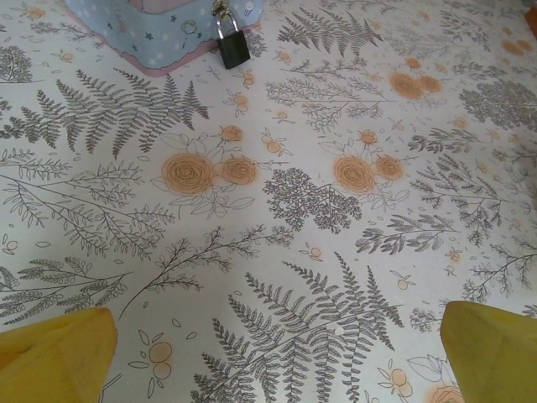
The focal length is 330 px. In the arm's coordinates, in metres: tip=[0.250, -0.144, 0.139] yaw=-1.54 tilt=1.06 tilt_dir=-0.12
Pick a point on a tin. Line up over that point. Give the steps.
Tin: at (159, 29)
Going straight down, the gripper lands at: (223, 371)
Error right in the image ≈ -0.079 m
Error up in the image ≈ 0.241 m
Image right, in the arm's axes = (cos(yaw), sin(yaw)) = (cos(-1.54), sin(-1.54)) = (0.031, -1.000)
Image up, in the arm's axes = (-sin(yaw), cos(yaw)) = (1.000, 0.031)
Move = error right × image right + error up × image up = -0.079 × (0.031, -1.000) + 0.241 × (1.000, 0.031) = (0.239, 0.086) m
Target = tip + move = (0.250, -0.144) + (0.239, 0.086) = (0.489, -0.058) m
Length of the move = √(0.239² + 0.086²) = 0.254 m
Lined up to begin with (within 0.02 m)? 0.254 ≥ 0.02, so no
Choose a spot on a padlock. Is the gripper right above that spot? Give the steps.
Padlock: at (234, 46)
Going straight down, the gripper lands at: (223, 371)
Error right in the image ≈ -0.015 m, ignoring height (the point only appears right of the landing spot because of the viewpoint)
Error up in the image ≈ 0.282 m
Image right, in the arm's axes = (cos(yaw), sin(yaw)) = (cos(-1.54), sin(-1.54)) = (0.031, -1.000)
Image up, in the arm's axes = (-sin(yaw), cos(yaw)) = (1.000, 0.031)
Move = error right × image right + error up × image up = -0.015 × (0.031, -1.000) + 0.282 × (1.000, 0.031) = (0.282, 0.024) m
Target = tip + move = (0.250, -0.144) + (0.282, 0.024) = (0.532, -0.120) m
Length of the move = √(0.282² + 0.024²) = 0.283 m
Lined up (within 0.02 m)? 0.283 ≥ 0.02, so no
